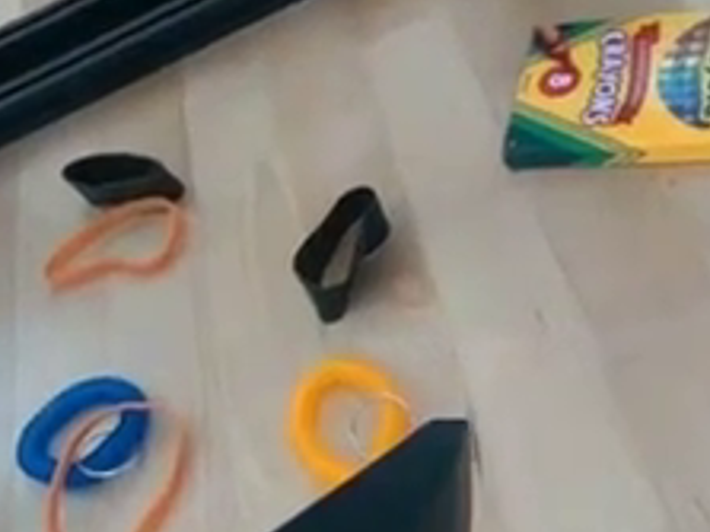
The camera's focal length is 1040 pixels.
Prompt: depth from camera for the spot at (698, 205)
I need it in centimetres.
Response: Somewhere near 36.7 cm.

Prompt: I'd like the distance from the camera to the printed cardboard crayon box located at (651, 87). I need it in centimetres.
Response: It's about 39.6 cm away.

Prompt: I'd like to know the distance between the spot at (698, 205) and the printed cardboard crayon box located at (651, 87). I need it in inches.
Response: About 2.2 in apart.

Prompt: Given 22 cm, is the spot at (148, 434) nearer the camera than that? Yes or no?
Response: no

